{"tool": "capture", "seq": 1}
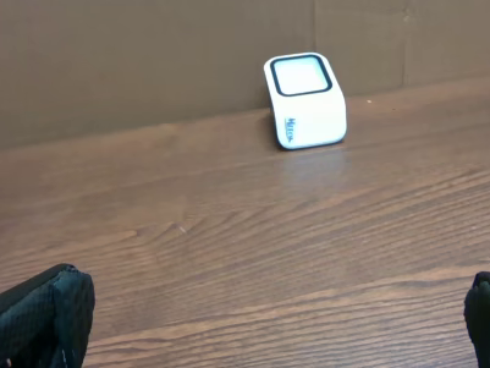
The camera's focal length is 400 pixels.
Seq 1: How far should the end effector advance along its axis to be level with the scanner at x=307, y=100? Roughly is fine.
396 millimeters.
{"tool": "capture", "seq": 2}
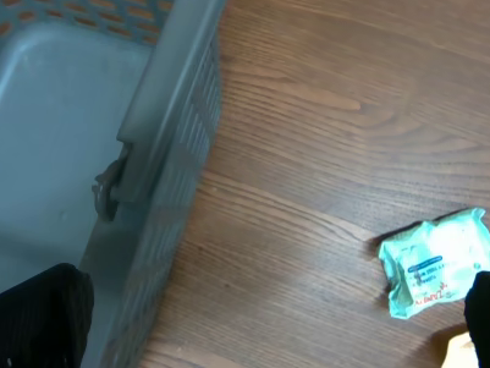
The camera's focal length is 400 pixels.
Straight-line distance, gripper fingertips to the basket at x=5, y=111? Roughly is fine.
403 millimeters.
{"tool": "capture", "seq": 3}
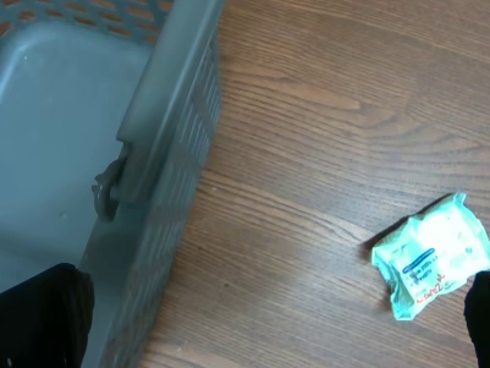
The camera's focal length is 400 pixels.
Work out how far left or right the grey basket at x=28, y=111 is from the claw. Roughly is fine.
245 millimeters left.
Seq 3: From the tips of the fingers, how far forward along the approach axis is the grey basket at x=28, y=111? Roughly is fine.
296 millimeters.
